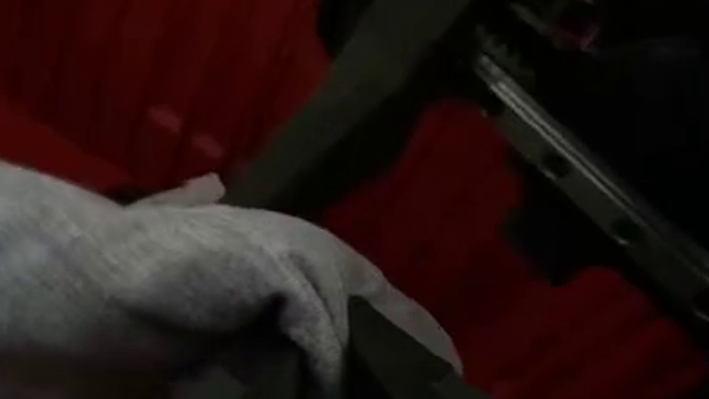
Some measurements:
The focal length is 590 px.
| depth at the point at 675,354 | 27.3 centimetres |
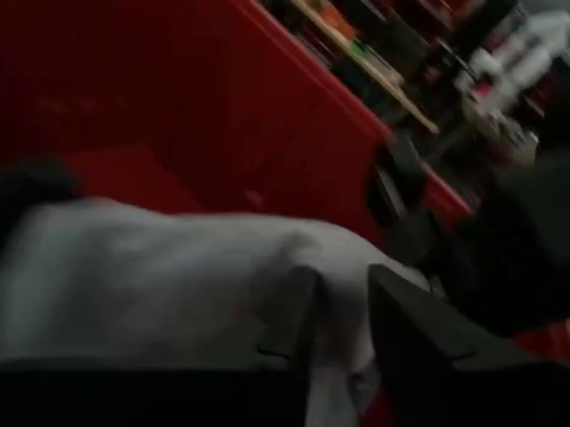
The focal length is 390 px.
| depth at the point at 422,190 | 21.8 centimetres |
